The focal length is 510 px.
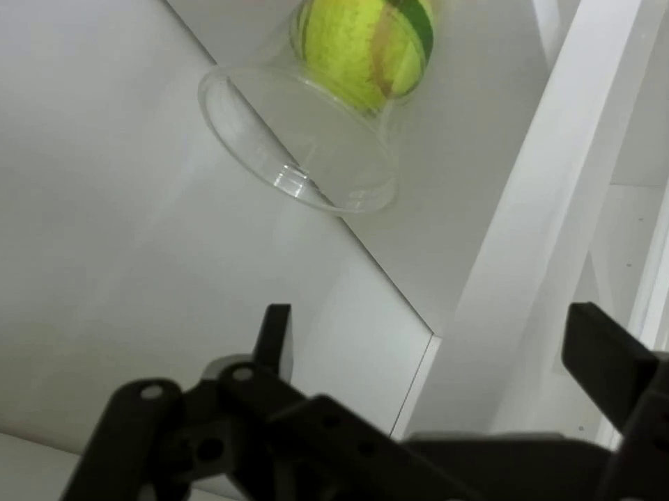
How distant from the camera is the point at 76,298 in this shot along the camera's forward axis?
335 mm

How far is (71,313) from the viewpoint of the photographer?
0.33 m

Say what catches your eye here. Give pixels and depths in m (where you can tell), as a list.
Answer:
- clear cup (297, 139)
- tennis ball (366, 49): 0.209 m

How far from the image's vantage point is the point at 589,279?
1.315 feet

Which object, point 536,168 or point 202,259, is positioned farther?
point 202,259

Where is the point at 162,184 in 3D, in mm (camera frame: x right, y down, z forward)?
(-124, -48, 370)

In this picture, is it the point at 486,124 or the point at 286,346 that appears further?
the point at 486,124

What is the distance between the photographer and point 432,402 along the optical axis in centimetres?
16.6

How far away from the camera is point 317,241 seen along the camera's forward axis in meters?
0.51

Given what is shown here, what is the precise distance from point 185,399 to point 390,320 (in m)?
0.56

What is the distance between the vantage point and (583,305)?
151mm

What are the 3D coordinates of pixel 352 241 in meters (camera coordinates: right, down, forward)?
(0.019, -0.009, 0.557)

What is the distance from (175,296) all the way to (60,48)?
18.4cm

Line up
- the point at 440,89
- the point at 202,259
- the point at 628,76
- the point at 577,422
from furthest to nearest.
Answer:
1. the point at 577,422
2. the point at 202,259
3. the point at 440,89
4. the point at 628,76

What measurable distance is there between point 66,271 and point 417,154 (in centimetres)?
24.6

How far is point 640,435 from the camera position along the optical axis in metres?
0.09

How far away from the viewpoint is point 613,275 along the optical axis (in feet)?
2.17
